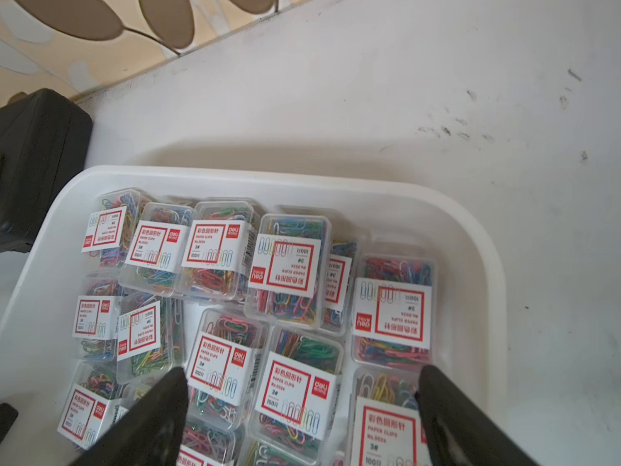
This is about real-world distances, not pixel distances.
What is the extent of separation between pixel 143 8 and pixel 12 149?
23.0 cm

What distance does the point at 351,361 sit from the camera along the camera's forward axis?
0.186 metres

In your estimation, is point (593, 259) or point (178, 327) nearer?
point (593, 259)

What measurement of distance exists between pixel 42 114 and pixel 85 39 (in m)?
0.121

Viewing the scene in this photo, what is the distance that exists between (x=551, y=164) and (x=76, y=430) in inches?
16.81

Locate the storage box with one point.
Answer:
(283, 176)

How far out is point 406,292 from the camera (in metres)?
0.182

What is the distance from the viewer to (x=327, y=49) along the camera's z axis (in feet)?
0.995

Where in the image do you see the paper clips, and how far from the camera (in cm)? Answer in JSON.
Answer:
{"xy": [285, 258], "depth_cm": 20.4}

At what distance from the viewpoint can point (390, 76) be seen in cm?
26.9

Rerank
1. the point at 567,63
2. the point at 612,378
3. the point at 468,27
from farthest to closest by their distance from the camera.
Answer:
the point at 468,27
the point at 567,63
the point at 612,378

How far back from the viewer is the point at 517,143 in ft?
0.719

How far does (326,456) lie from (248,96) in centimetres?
32.2

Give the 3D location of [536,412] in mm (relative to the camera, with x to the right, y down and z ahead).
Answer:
(134, 99, 173)

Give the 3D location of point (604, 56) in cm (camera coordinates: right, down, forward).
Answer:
(22.5, -12.7, 22.0)

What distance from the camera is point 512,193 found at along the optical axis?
0.210 m

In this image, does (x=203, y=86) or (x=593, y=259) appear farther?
(x=203, y=86)

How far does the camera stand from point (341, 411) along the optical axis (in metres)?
0.189

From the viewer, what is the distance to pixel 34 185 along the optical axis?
1.073 ft
